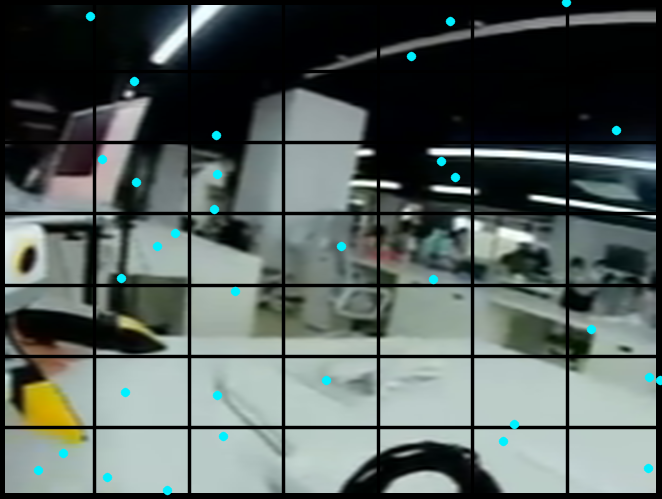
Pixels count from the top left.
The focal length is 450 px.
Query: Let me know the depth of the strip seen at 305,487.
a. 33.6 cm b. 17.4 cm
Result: a
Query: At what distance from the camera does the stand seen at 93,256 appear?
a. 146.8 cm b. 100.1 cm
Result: b
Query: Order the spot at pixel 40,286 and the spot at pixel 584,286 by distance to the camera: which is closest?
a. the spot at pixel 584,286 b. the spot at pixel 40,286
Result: b
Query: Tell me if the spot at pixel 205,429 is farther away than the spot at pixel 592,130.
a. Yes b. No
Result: b
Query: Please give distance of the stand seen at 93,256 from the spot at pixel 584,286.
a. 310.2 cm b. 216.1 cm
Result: a
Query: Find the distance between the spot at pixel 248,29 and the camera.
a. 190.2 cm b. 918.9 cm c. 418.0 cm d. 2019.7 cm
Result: c
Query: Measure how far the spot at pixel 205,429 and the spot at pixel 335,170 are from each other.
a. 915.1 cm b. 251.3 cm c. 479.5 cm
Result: c
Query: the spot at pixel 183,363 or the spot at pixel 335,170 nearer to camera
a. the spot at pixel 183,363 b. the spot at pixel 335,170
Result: a
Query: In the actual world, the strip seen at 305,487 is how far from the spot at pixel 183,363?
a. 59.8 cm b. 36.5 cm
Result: b
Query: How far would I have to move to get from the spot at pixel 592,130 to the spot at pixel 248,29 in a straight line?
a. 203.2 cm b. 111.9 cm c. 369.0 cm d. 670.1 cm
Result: c
